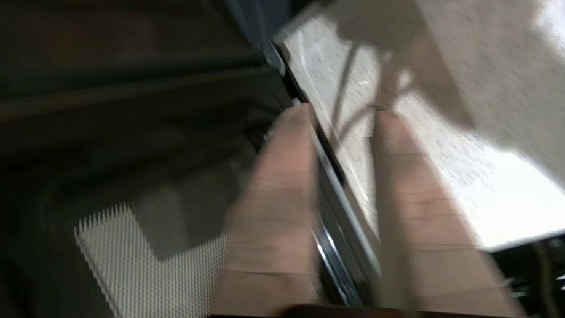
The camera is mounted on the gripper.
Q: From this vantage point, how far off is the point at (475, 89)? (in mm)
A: 283 mm.
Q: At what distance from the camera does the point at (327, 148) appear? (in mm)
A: 358 mm.
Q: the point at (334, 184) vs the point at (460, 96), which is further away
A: The point at (334, 184).
